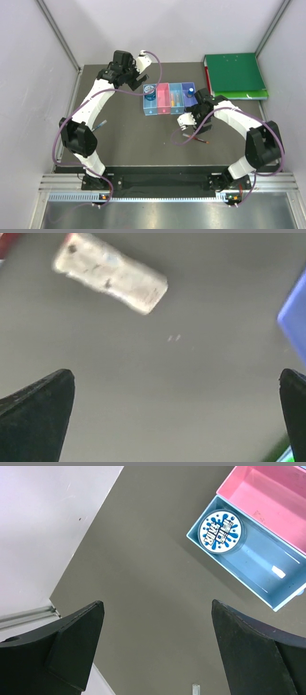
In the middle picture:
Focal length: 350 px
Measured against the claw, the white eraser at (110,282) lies left.
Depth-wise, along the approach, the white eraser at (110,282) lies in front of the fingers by 2 inches.
